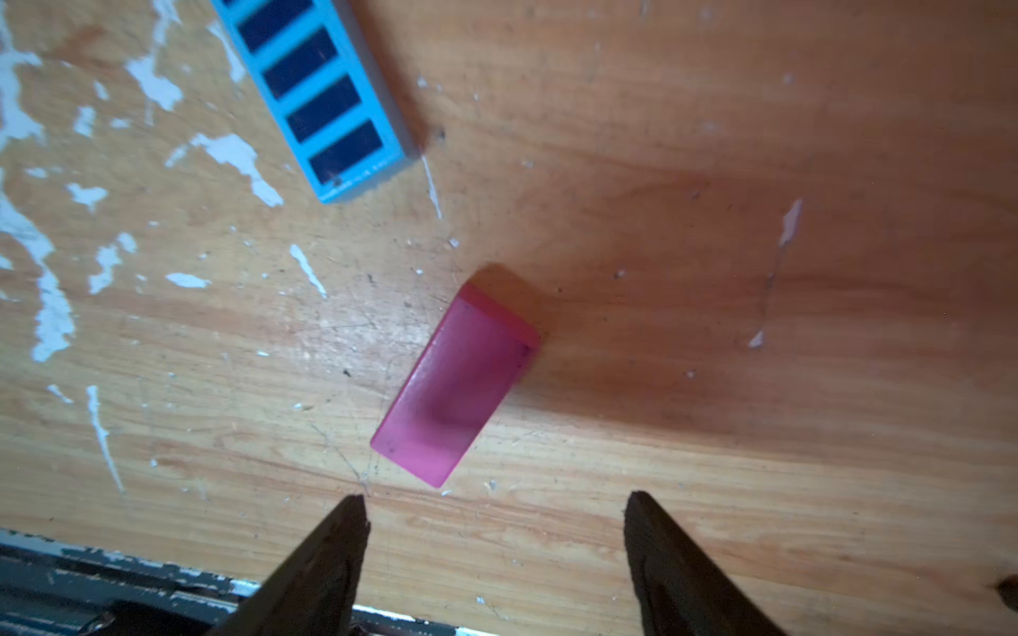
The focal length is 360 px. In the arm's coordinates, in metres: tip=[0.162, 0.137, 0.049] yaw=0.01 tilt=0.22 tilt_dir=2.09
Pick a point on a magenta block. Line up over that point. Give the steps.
Magenta block: pixel (482, 347)
Where the gripper would land: (512, 433)
Gap right in the picture: about -0.008 m
Gap up in the picture: about 0.037 m
Picture right, in the arm's axes = (cos(yaw), sin(yaw)) = (cos(0.01), sin(0.01)) = (1.000, 0.010)
Picture up, in the arm's axes = (-sin(yaw), cos(yaw)) = (-0.010, 1.000)
Move = gap right * picture right + gap up * picture up = -0.008 * (1.000, 0.010) + 0.037 * (-0.010, 1.000) = (-0.008, 0.037) m
Target = tip + move = (0.162, 0.137) + (-0.008, 0.037) = (0.154, 0.174) m
Length of the move = sqrt((-0.008)^2 + 0.037^2) = 0.038 m
Already lined up (within 0.02 m)? 0.038 >= 0.02, so no
